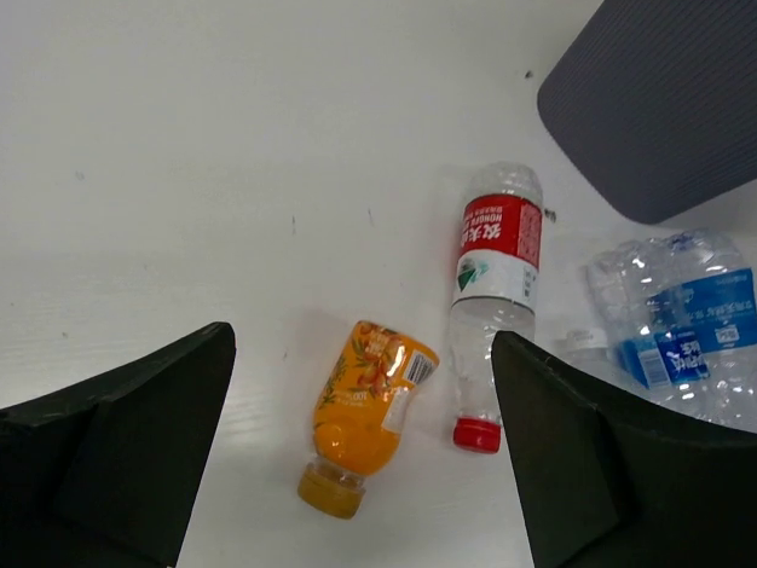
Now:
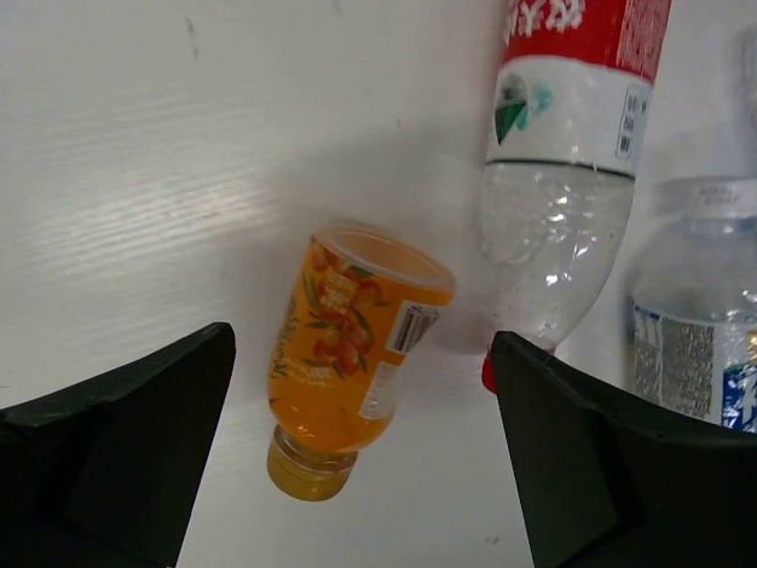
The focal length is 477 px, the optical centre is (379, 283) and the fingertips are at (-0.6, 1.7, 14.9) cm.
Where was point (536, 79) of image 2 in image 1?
[479, 259]
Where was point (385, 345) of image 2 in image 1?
[402, 375]
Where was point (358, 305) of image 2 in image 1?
[388, 350]
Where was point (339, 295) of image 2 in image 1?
[377, 345]
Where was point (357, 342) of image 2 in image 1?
[386, 373]
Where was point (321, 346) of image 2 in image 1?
[362, 378]
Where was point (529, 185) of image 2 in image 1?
[477, 309]
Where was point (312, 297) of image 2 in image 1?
[359, 349]
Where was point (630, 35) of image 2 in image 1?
[523, 244]
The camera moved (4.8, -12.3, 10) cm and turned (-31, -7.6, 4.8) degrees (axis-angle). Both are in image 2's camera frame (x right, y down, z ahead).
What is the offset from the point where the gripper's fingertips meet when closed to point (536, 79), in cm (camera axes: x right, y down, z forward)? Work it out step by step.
In image 1: (479, 259)
Lens distortion: small
Corrected for the turn = (479, 259) rotated by (31, 7.6, -4.8) degrees = (563, -60)
Disparity in y = -60 - 79 = -139 px
Pixels from centre = -60 - 283 = -343 px
Depth = (focal length * move down - pixels from centre * move ahead) / disparity = (477 * (-12.3) - (-343) * 10) / (-139) = (-5867.1 - (-3430)) / (-139) = -2437.1 / (-139) = 17.5 cm
Right of the camera = (x - centre x) * depth / focal length = (536 - 379) * 17.5 / 477 = 5.8 cm
Down from the camera = (y - centre y) * depth / focal length = (79 - 283) * 17.5 / 477 = -7.5 cm
From the fingertips = (right, down, depth) - fingertips = (5.8, -7.5, 17.5) - (-0.6, 1.7, 14.9) = (6.4, -9.2, 2.6) cm
Is that point where the fingertips would close? no
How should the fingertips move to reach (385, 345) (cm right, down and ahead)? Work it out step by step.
In image 1: (402, 375)
Lens distortion: small
Corrected for the turn = (402, 375) rotated by (31, 7.6, -4.8) degrees = (467, 102)
Disparity in y = 102 - 345 = -243 px
Pixels from centre = 102 - 283 = -181 px
Depth = (focal length * move down - pixels from centre * move ahead) / disparity = (477 * (-12.3) - (-181) * 10) / (-243) = (-5867.1 - (-1810)) / (-243) = -4057.1 / (-243) = 16.7 cm
Right of the camera = (x - centre x) * depth / focal length = (385 - 379) * 16.7 / 477 = 0.2 cm
Down from the camera = (y - centre y) * depth / focal length = (345 - 283) * 16.7 / 477 = 2.2 cm
From the fingertips = (right, down, depth) - fingertips = (0.2, 2.2, 16.7) - (-0.6, 1.7, 14.9) = (0.8, 0.5, 1.8) cm
Is that point where the fingertips would close? maybe
